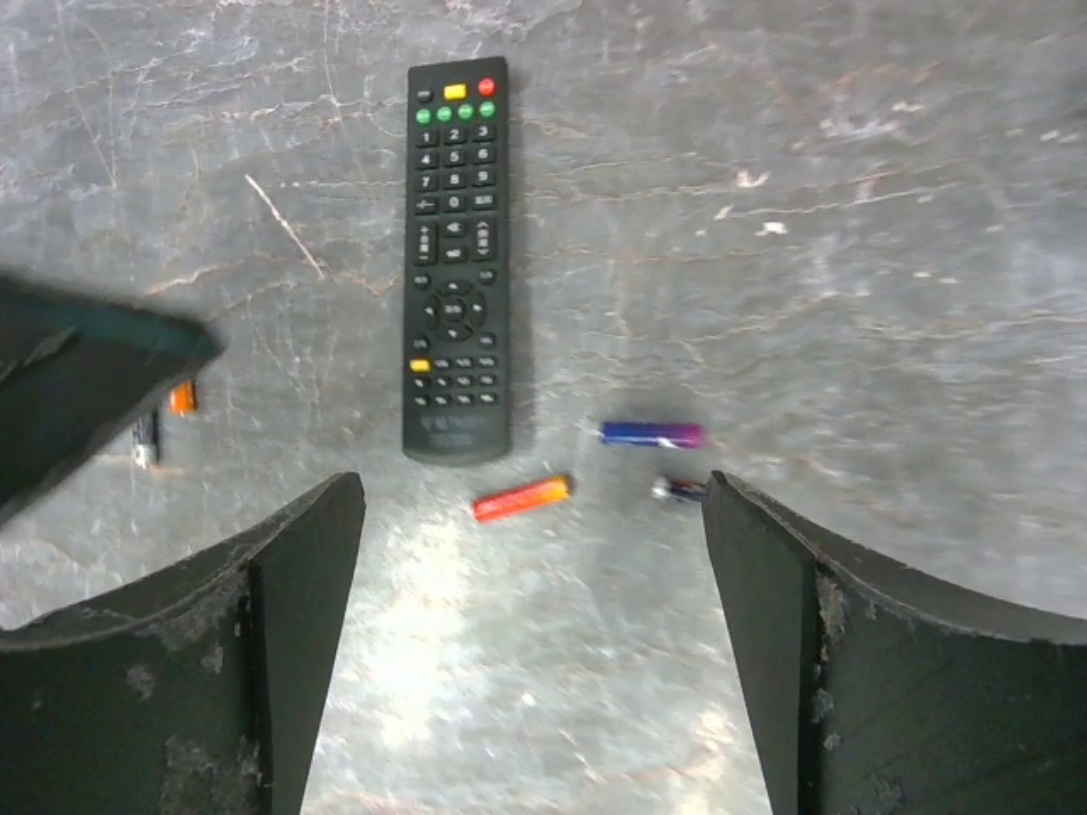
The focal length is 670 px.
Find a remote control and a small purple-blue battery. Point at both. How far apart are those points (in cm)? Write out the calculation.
Remote control: at (459, 101), depth ≈ 29.5 cm
Small purple-blue battery: at (632, 433), depth ≈ 28.4 cm
Difference in the image plane ≈ 16.6 cm
Depth difference = 29.5 - 28.4 = 1.1 cm
Distance = √(difference in the image plane² + depth difference²) = √(16.6² + 1.1²) = 16.6 cm
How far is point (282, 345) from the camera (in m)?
0.321
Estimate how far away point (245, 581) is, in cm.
9.1
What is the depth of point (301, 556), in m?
0.112
